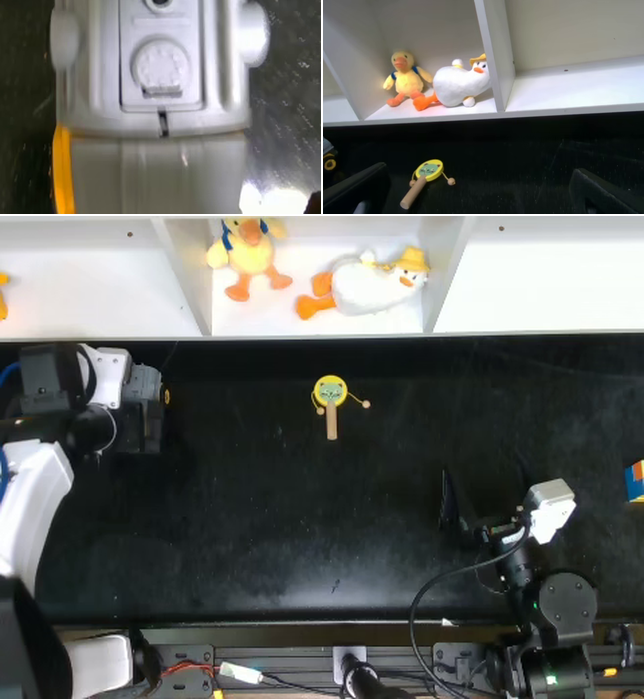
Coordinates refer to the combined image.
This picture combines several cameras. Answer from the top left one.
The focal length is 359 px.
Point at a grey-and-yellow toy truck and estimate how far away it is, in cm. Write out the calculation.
Location: (150, 82)
Edges: (56, 86), (248, 86)
Size in the image = 248 − 56 = 192 px
Actual size ≈ 4.2 cm
Depth = focal length × actual size / size in the image = 359 × 4.2 / 192 = 7.9 cm
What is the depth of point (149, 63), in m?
0.073
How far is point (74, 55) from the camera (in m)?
0.076
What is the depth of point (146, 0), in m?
0.072
